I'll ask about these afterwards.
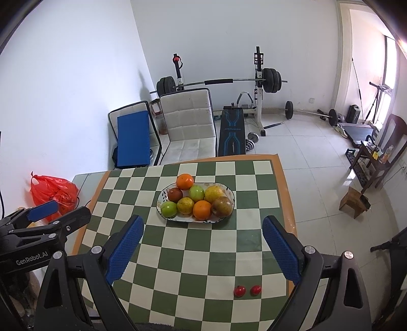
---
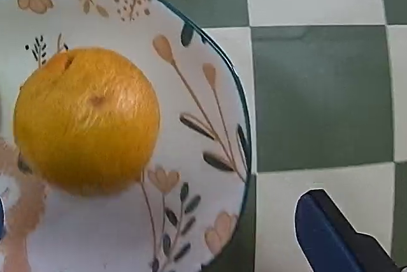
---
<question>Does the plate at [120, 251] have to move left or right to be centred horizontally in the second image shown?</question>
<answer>right</answer>
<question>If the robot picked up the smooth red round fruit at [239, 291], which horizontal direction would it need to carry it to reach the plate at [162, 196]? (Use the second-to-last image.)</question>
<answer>left</answer>
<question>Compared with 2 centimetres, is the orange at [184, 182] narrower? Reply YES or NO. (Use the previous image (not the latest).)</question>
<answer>NO</answer>
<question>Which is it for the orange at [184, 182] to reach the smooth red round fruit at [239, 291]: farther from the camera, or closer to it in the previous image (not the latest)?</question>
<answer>closer</answer>
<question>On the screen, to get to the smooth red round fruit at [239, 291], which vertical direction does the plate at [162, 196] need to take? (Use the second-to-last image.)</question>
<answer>down</answer>
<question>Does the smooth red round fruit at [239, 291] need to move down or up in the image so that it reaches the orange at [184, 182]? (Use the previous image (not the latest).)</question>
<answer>up</answer>
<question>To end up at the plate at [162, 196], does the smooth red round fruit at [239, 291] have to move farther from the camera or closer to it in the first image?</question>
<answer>farther</answer>
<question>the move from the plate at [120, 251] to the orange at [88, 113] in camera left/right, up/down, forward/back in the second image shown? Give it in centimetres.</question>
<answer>left: 0.8 centimetres / up: 7.5 centimetres / back: 4.6 centimetres</answer>
